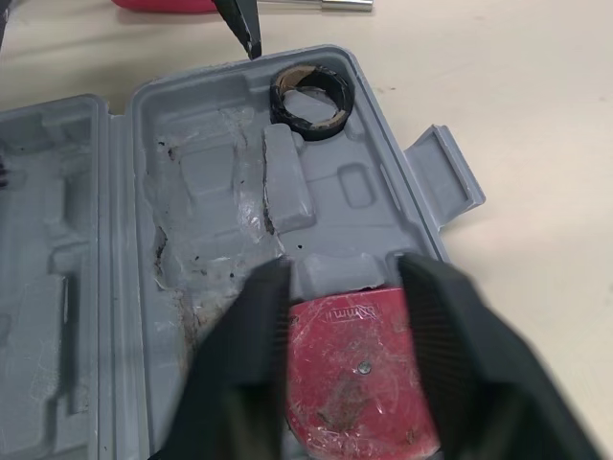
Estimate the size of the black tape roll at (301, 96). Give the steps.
Physical size ≈ 4.2 cm
Endpoints: (273, 82), (347, 119)
Size in the image = √((347 − 273)² + (119 − 82)²) = 83 px
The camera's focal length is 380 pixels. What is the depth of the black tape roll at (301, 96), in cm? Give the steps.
Depth = focal length × physical size / size in the image = 380 × 4.2 / 83 = 19.2 cm
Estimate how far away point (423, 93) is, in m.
0.213
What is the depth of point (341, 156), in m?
0.184
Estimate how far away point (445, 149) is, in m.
0.151
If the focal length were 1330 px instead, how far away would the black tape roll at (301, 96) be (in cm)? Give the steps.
Depth = focal length × physical size / size in the image = 1330 × 4.2 / 83 = 67.3 cm
